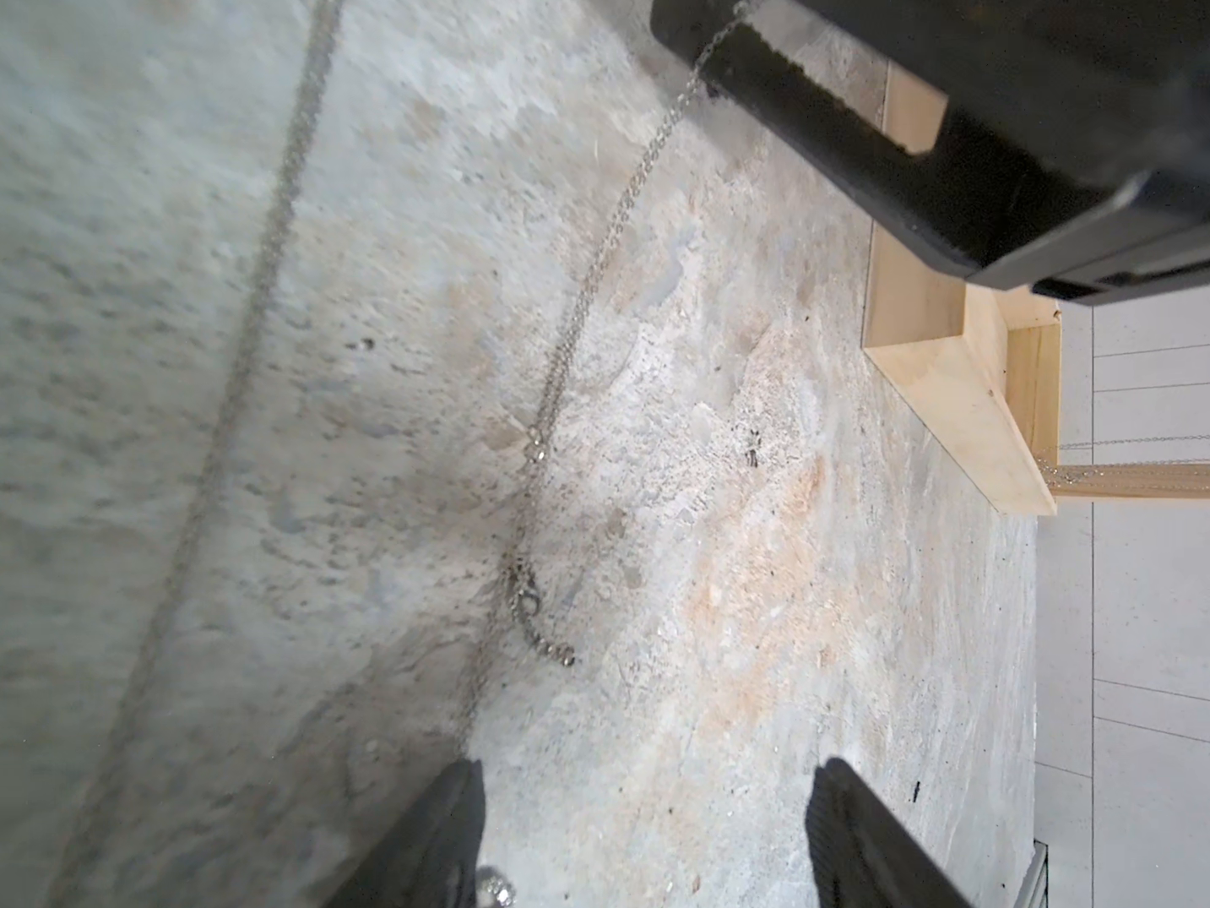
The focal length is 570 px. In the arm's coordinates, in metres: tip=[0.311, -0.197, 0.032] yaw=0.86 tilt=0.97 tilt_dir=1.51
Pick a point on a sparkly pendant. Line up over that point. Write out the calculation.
Sparkly pendant: pixel (496, 895)
Spot straight below the gripper: (549, 736)
Gap right in the image ~ -0.012 m
Gap up in the image ~ -0.022 m
Image right, in the arm's axes = (cos(yaw), sin(yaw)) = (cos(0.86), sin(0.86)) = (0.652, 0.758)
Image up, in the arm's axes = (-sin(yaw), cos(yaw)) = (-0.758, 0.652)
Move = gap right * image right + gap up * image up = -0.012 * (0.652, 0.758) + (-0.022) * (-0.758, 0.652) = (0.009, -0.023) m
Goal = tip + move = (0.311, -0.197) + (0.009, -0.023) = (0.320, -0.220) m
Distance to move = sqrt(0.009**2 + (-0.023)**2) = 0.025 m
Lined up already (within 0.02 m)? 0.025 >= 0.02, so no
